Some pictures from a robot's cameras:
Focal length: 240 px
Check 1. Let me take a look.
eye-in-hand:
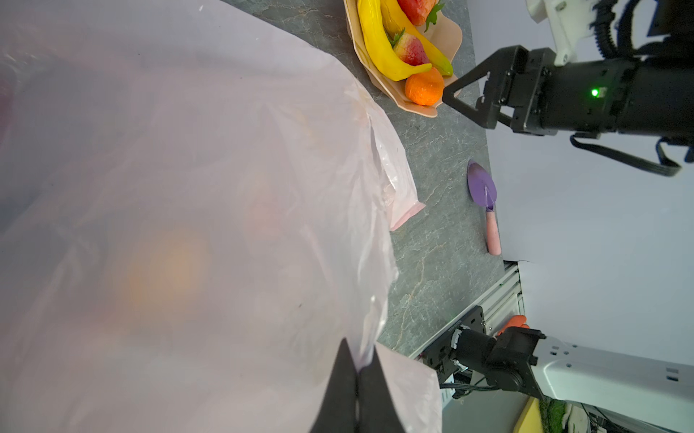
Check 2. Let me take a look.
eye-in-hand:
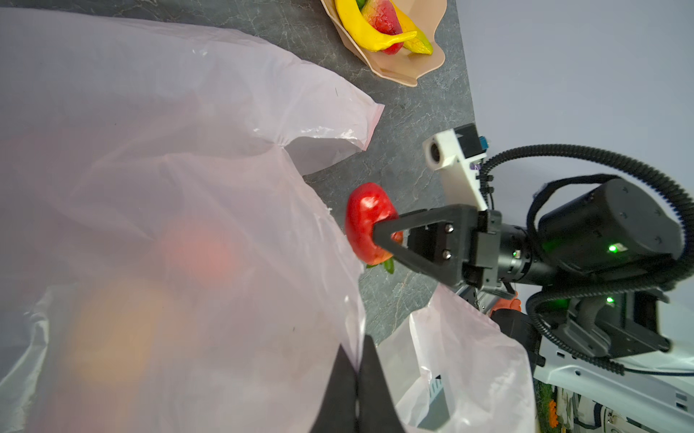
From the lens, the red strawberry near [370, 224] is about one hundred ninety-eight millimetres away.
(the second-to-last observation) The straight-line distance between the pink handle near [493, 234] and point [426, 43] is four hundred fifteen millimetres.
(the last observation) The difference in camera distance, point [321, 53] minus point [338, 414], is two hundred sixty millimetres.
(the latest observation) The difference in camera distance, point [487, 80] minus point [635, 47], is one hundred forty-eight millimetres.
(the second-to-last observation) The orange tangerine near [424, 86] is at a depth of three hundred forty-five millimetres.
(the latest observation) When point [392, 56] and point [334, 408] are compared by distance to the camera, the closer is point [334, 408].
